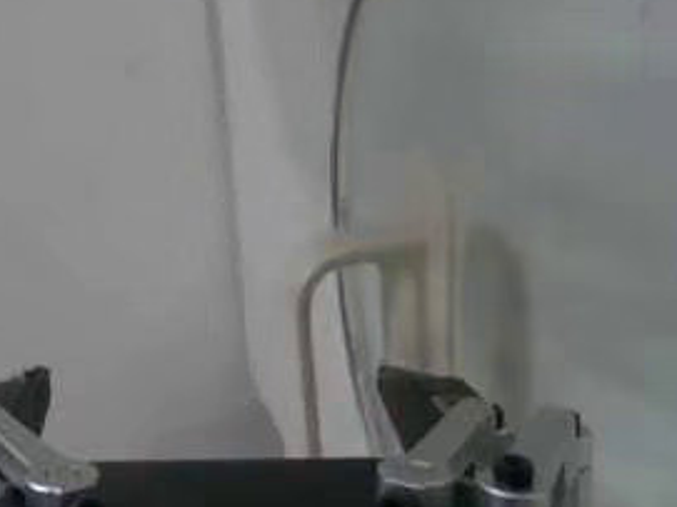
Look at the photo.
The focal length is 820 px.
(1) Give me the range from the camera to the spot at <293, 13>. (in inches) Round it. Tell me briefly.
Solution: From where the picture was taken, the spot at <293, 13> is about 16 inches away.
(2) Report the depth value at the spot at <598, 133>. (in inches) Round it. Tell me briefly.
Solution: The spot at <598, 133> lies at roughly 8 inches from the camera.
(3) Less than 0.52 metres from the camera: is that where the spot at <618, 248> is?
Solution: yes
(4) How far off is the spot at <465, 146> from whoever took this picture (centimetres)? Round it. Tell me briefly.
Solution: Measured from the camera, the spot at <465, 146> is 27 centimetres away.
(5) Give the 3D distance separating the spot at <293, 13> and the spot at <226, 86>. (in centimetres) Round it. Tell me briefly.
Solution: distance from the spot at <293, 13> to the spot at <226, 86> is roughly 19 centimetres
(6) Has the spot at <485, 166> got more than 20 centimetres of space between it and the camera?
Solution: yes
